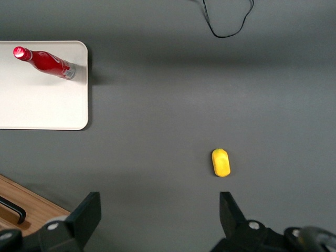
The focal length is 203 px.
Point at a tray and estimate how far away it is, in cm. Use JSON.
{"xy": [42, 100], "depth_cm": 61.8}
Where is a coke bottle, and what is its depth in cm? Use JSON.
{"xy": [44, 61], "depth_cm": 48.0}
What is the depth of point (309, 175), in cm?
59.9
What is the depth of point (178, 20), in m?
0.591
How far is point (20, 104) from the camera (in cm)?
62.2
